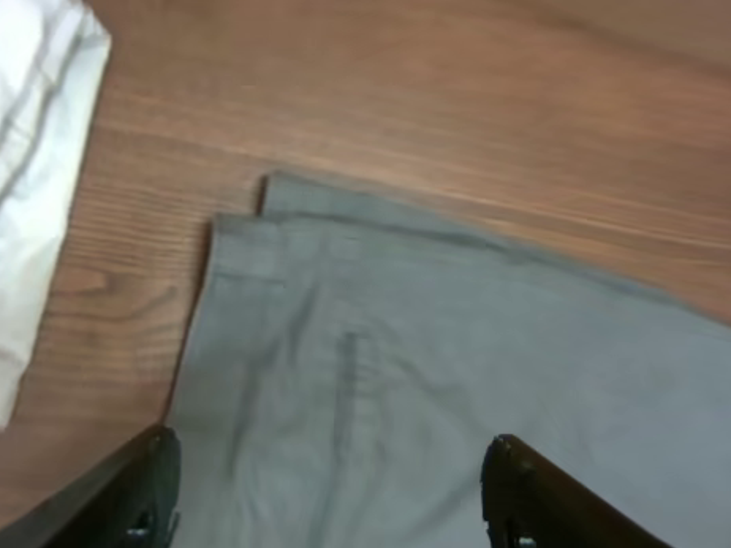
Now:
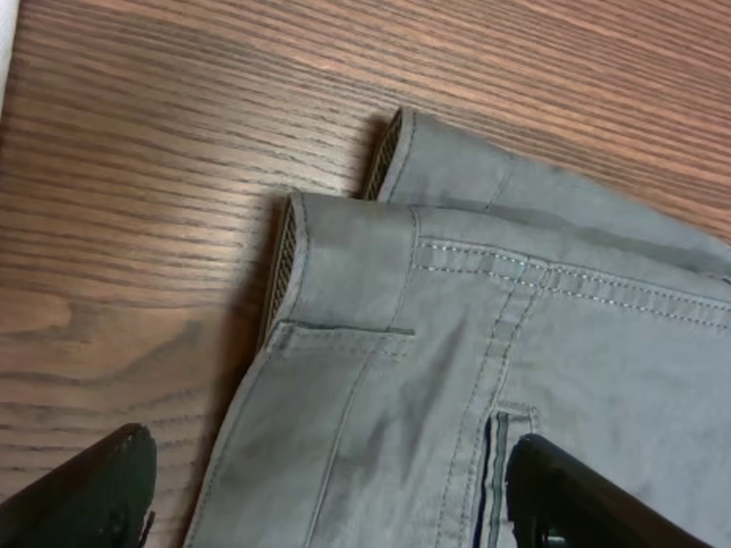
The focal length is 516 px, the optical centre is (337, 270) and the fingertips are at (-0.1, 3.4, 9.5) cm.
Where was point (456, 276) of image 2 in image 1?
[307, 250]
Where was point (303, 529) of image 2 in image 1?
[238, 403]
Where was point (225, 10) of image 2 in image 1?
[188, 128]
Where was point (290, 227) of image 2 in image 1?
[212, 229]
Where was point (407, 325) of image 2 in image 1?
[282, 277]
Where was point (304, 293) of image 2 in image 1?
[220, 260]
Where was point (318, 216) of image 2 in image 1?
[225, 222]
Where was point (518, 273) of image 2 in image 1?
[344, 248]
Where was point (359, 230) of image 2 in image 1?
[247, 228]
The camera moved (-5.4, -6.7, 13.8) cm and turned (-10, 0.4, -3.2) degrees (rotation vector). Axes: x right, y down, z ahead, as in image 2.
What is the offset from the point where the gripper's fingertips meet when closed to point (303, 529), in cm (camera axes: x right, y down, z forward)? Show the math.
Same point in image 1: (238, 403)
Lens distortion: small
With the camera's turn undone = (238, 403) rotated by (10, -0.4, 3.2) degrees = (232, 305)
Shift in y = 305 − 529 = -224 px
Pixels from centre = 305 − 270 = 35 px
Depth = (focal length × move down − pixels from centre × move ahead) / shift = (516 × (-6.7) − 35 × 13.8) / (-224) = (-3457.2 − 483) / (-224) = -3940.2 / (-224) = 17.6 cm
Right of the camera = (x − centre x) × depth / focal length = (303 − 337) × 17.6 / 516 = -1.2 cm
Down from the camera = (y − centre y) × depth / focal length = (529 − 270) × 17.6 / 516 = 8.8 cm
From the fingertips = (right, down, depth) − fingertips = (-1.2, 8.8, 17.6) − (-0.1, 3.4, 9.5) = (-1.1, 5.4, 8.1) cm
Is that point where the fingertips would close? no
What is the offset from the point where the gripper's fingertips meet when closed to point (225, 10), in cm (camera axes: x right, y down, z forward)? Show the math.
Same point in image 1: (188, 128)
Lens distortion: small
With the camera's turn undone = (188, 128) rotated by (10, -0.4, 3.2) degrees = (185, 16)
Shift in x = 185 − 225 = -40 px
Pixels from centre = 185 − 337 = -152 px
Depth = (focal length × move right − pixels from centre × move ahead) / shift = (516 × (-5.4) − (-152) × 13.8) / (-40) = (-2786.4 − (-2097.6)) / (-40) = -688.8 / (-40) = 17.2 cm
Right of the camera = (x − centre x) × depth / focal length = (225 − 337) × 17.2 / 516 = -3.7 cm
Down from the camera = (y − centre y) × depth / focal length = (10 − 270) × 17.2 / 516 = -8.7 cm
From the fingertips = (right, down, depth) − fingertips = (-3.7, -8.7, 17.2) − (-0.1, 3.4, 9.5) = (-3.6, -12.1, 7.7) cm
Is that point where the fingertips would close? no
